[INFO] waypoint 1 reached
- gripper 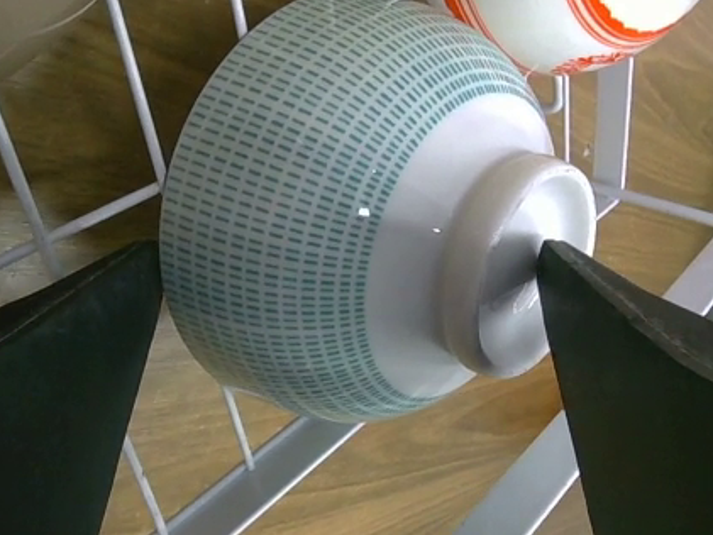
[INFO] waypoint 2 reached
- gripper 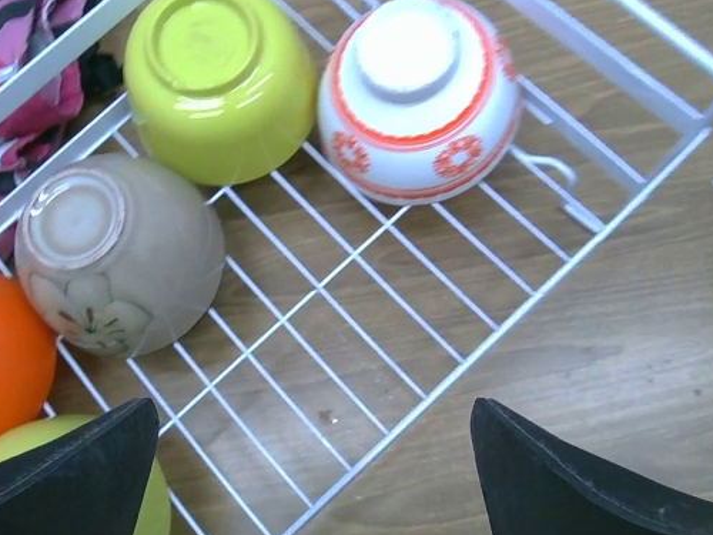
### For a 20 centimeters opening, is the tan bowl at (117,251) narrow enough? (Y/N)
Y.

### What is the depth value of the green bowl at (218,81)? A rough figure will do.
I'd say 28 centimeters.

